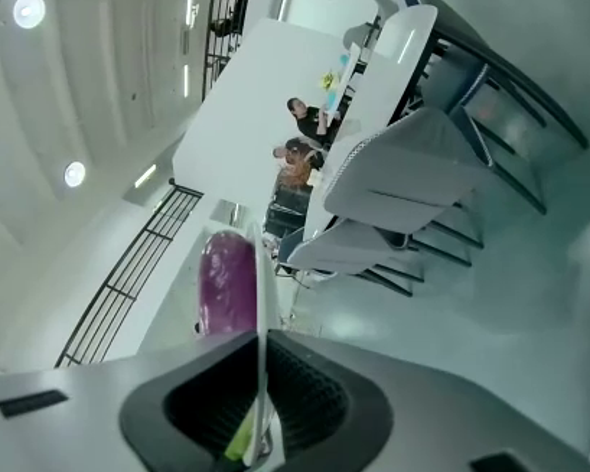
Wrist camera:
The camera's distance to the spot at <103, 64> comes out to 11.2 ft.
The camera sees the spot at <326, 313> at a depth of 8.5 ft.
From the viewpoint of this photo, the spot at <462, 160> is 1.6 ft away.
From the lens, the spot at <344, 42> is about 7.5 ft away.
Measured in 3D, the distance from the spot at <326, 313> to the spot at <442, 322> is 5.5 ft.
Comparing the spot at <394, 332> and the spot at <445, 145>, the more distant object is the spot at <394, 332>.
